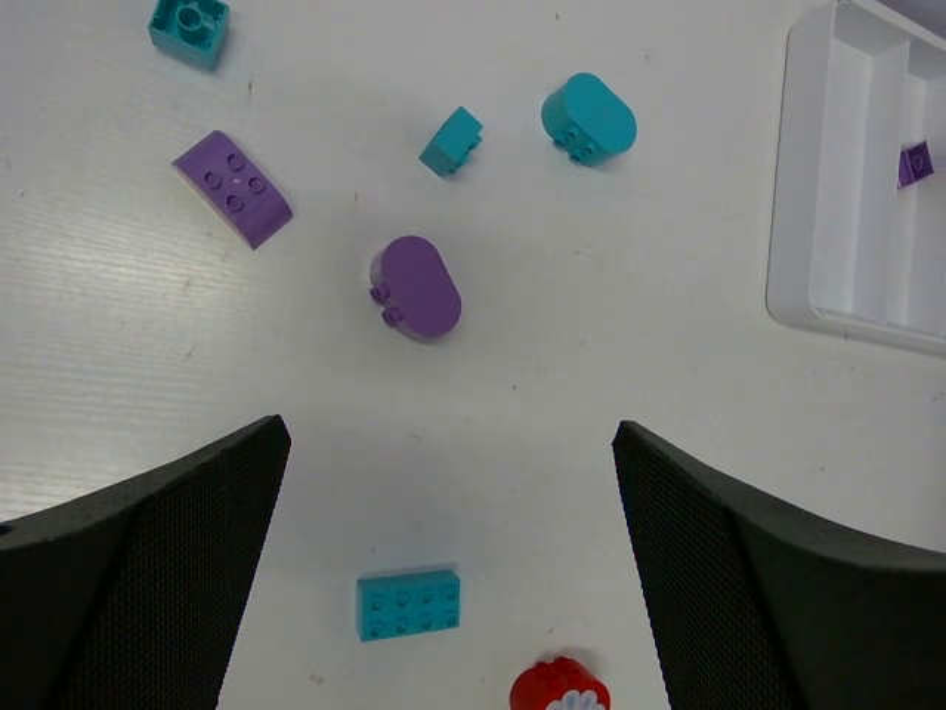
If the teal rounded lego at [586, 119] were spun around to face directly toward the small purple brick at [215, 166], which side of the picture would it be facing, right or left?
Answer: left
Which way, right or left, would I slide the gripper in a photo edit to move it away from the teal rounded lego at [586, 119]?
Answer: left
